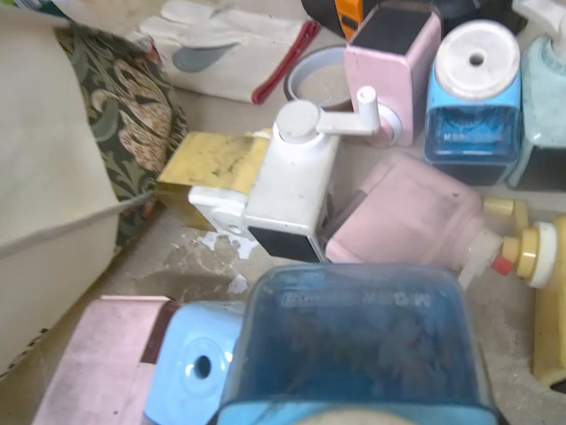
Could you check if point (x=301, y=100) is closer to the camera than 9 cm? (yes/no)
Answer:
No.
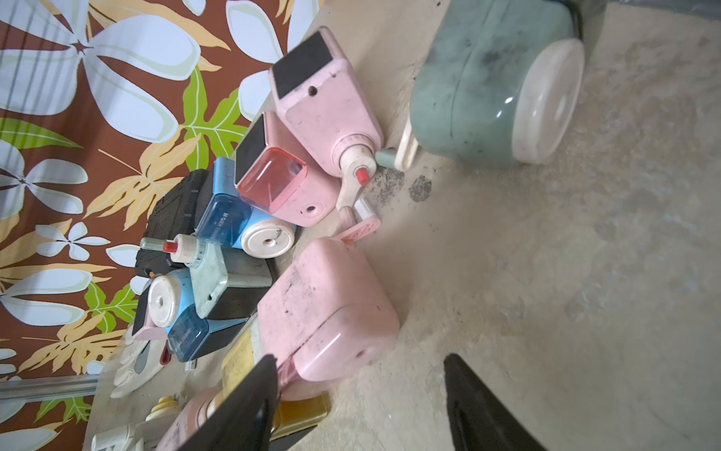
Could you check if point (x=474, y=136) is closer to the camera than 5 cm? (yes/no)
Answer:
No.
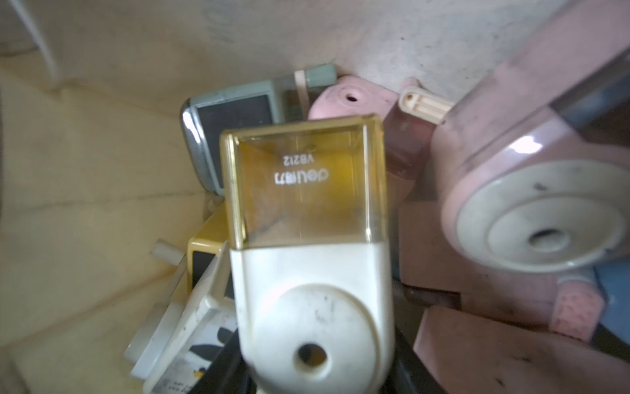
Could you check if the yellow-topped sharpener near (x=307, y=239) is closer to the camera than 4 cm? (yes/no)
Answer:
No.
